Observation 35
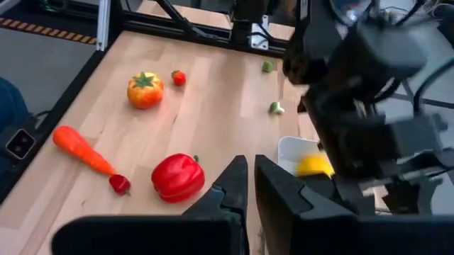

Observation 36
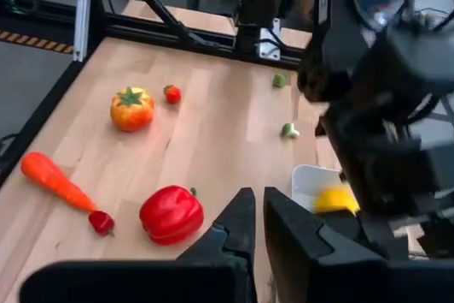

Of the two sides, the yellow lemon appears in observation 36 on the right.
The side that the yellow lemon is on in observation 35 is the right.
